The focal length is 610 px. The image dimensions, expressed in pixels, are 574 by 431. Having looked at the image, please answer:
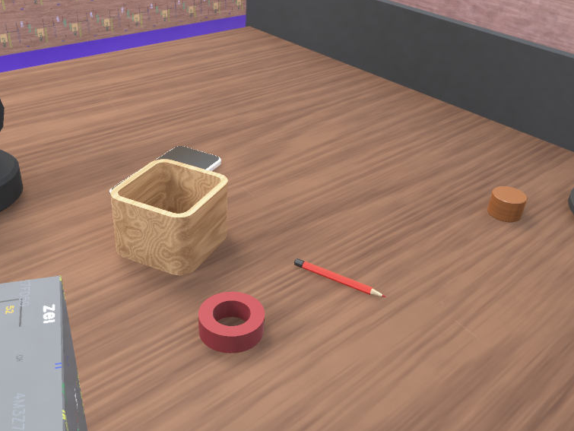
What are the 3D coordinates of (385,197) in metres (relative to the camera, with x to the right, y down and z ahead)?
(0.118, -0.022, 0.736)

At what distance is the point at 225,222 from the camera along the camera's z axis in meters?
0.630

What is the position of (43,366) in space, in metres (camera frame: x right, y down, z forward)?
(-0.107, 0.066, 0.270)

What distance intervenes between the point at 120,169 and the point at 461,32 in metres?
0.561

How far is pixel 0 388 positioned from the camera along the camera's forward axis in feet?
0.848

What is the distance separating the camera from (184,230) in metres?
0.559

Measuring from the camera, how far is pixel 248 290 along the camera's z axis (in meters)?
0.573

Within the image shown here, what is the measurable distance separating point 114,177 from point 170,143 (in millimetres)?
112

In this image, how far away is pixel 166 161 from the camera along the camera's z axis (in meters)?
0.636

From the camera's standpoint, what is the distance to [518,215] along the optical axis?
704 millimetres

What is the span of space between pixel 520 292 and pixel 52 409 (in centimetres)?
47.5

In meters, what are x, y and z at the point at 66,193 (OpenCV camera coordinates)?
(-0.249, -0.025, 0.695)

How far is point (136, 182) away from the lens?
0.606m

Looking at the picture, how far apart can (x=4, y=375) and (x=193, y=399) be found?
0.216 meters

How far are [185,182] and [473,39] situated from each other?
0.546 m

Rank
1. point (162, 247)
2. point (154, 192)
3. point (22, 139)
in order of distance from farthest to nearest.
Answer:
point (22, 139), point (154, 192), point (162, 247)

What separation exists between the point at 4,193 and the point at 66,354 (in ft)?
1.347

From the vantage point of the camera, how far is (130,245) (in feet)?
1.937

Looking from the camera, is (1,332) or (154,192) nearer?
(1,332)

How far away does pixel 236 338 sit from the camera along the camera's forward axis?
49.6 centimetres

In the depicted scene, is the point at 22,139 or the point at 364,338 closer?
the point at 364,338

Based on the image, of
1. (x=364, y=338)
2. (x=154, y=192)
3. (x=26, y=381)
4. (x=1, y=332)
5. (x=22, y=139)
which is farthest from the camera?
(x=22, y=139)
